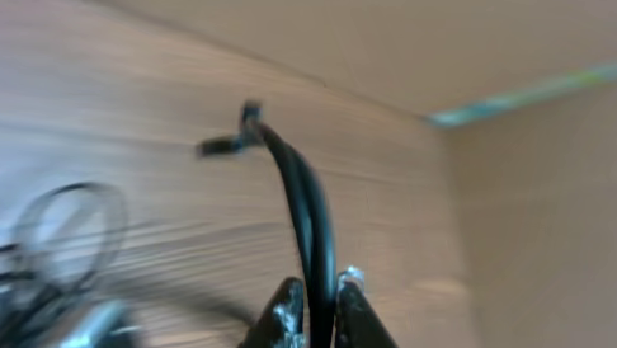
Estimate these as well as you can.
The photo places point x=343, y=156 at a depth of 0.75 m.
Point x=385, y=313 and point x=377, y=153 sit about 0.30 m from each other.
The real-world distance between point x=508, y=85 and point x=343, y=156 is approximately 0.41 m.
Of point x=61, y=147 and point x=377, y=153, the shallower in depth is point x=61, y=147.
In the comparison between point x=197, y=118 and point x=493, y=107, the closer to the camera is point x=197, y=118.
The distance of point x=61, y=147 from point x=493, y=107 is about 0.89 m.
